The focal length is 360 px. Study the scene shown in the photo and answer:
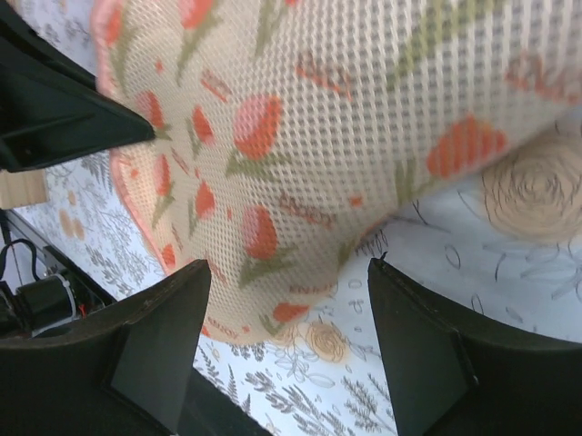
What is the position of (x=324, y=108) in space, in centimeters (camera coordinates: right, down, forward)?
(1.0, -3.6, 11.4)

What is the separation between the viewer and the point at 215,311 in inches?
7.73

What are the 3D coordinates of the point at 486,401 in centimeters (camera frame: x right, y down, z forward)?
(3.4, 3.1, 6.1)

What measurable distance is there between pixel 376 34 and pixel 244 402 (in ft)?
0.943

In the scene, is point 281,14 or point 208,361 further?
point 208,361

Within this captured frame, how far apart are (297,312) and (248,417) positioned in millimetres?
168

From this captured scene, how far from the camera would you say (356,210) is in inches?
5.02

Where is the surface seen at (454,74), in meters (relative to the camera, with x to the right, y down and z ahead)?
(0.042, -0.038, 0.092)

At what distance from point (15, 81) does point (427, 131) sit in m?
0.213

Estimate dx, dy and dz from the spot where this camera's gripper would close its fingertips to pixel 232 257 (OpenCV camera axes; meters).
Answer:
(-0.027, -0.002, 0.021)

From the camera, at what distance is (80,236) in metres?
0.435

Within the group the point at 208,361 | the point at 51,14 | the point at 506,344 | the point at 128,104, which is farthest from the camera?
the point at 51,14

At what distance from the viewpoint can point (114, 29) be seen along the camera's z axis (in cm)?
18.2

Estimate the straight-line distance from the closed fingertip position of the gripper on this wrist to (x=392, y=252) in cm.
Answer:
5.6

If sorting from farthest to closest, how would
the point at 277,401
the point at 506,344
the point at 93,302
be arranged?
the point at 93,302 > the point at 277,401 > the point at 506,344

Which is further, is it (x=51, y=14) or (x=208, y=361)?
(x=51, y=14)

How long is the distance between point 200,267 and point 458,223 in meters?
0.107

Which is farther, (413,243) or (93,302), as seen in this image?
(93,302)

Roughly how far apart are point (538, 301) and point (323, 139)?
0.347ft

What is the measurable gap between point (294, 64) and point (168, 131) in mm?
110

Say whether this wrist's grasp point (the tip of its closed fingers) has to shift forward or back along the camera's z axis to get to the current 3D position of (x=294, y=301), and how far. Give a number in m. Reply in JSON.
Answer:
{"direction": "forward", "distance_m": 0.023}

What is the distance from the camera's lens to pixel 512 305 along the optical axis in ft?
0.474

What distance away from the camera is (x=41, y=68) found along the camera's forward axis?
7.52 inches

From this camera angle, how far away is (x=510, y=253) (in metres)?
0.140

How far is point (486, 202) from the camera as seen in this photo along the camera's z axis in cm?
14.1

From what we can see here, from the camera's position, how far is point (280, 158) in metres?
0.130

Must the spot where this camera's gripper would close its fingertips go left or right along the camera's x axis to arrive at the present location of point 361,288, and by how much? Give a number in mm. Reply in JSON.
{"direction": "right", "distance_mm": 39}
